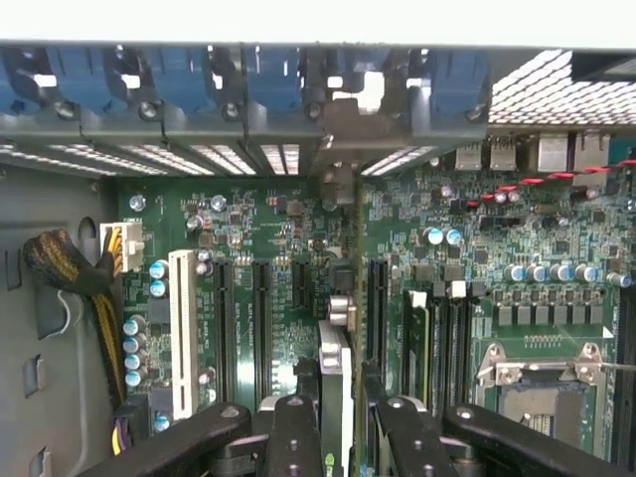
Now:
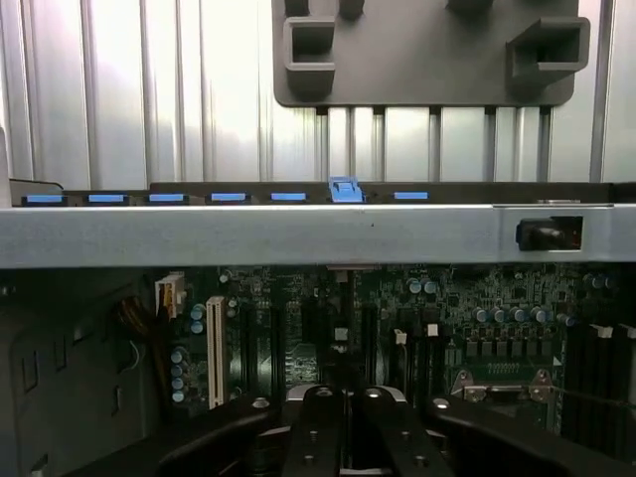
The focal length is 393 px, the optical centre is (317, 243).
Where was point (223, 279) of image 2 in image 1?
[191, 226]
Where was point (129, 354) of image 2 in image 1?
[61, 315]
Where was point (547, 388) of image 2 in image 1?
[596, 365]
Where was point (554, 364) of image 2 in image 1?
[603, 336]
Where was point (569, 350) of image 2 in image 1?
[623, 318]
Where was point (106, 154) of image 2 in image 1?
hidden
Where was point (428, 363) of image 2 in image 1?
[451, 334]
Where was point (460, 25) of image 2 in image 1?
out of view
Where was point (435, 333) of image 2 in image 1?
[462, 292]
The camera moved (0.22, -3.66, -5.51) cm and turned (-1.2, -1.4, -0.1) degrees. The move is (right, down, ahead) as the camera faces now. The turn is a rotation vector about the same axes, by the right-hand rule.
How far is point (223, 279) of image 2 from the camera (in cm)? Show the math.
In image 1: (191, 226)
Lens distortion: small
Without the rotation = (191, 226) rotated by (1.2, 1.4, 0.1) degrees = (201, 218)
Shift in y = 218 - 279 = -61 px
Pixels from centre = 218 - 243 = -25 px
Depth = (focal length * move down - pixels from centre * move ahead) / shift = (393 * (-3.66) - (-25) * (-5.51)) / (-61) = (-1438.38 - 137.75) / (-61) = -1576.13 / (-61) = 25.8 cm
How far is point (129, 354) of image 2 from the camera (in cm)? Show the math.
In image 1: (61, 315)
Lens distortion: small
Without the rotation = (61, 315) rotated by (1.2, 1.4, 0.1) degrees = (75, 305)
Shift in x = 75 - 129 = -54 px
Pixels from centre = 75 - 317 = -242 px
Depth = (focal length * move right - pixels from centre * move ahead) / shift = (393 * 0.22 - (-242) * (-5.51)) / (-54) = (86.46 - 1333.42) / (-54) = -1246.96 / (-54) = 23.1 cm
